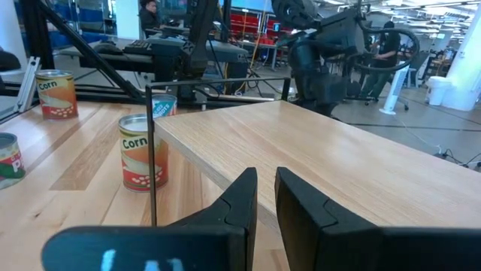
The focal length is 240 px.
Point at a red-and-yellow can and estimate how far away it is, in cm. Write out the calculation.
Location: (55, 86)
Edges: (53, 70), (59, 119)
Apparent size = √((59 − 53)² + (119 − 70)²) = 49 px
True size ≈ 10.9 cm
Depth = focal length × true size / apparent size = 240 × 10.9 / 49 = 53.4 cm
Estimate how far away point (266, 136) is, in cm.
21.9
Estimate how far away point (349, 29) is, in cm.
39.3
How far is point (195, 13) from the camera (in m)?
0.61
